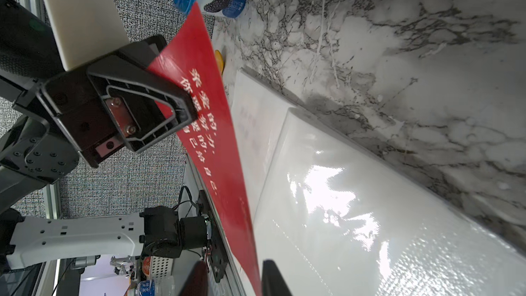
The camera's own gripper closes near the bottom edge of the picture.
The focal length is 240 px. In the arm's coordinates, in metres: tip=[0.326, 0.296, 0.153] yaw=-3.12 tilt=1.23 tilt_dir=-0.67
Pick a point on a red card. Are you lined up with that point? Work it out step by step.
Red card: pixel (185, 64)
Spot straight below the gripper: (424, 246)
Gap right in the image: about -0.004 m
Gap up in the image: about 0.082 m
Image right, in the arm's axes = (cos(yaw), sin(yaw)) = (cos(-3.12), sin(-3.12)) = (-1.000, -0.022)
Image up, in the arm's axes = (-sin(yaw), cos(yaw)) = (0.022, -1.000)
Move = gap right * image right + gap up * image up = -0.004 * (-1.000, -0.022) + 0.082 * (0.022, -1.000) = (0.006, -0.082) m
Target = tip + move = (0.326, 0.296) + (0.006, -0.082) = (0.332, 0.214) m
Length of the move = sqrt(0.006^2 + (-0.082)^2) = 0.082 m
Lined up (within 0.02 m)? 0.082 >= 0.02, so no
